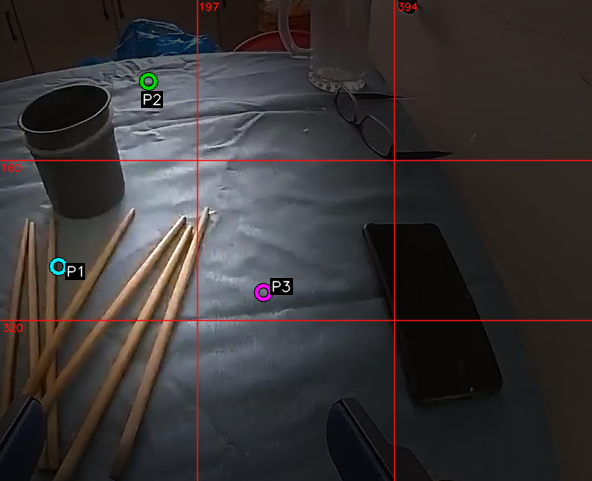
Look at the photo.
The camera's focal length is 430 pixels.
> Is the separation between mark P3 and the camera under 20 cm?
no
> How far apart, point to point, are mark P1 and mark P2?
Taking depth into account, mark P1 and mark P2 are 34.7 cm apart.
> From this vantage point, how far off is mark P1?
The depth at mark P1 is 31.2 cm.
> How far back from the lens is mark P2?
The depth of mark P2 is 55.3 cm.
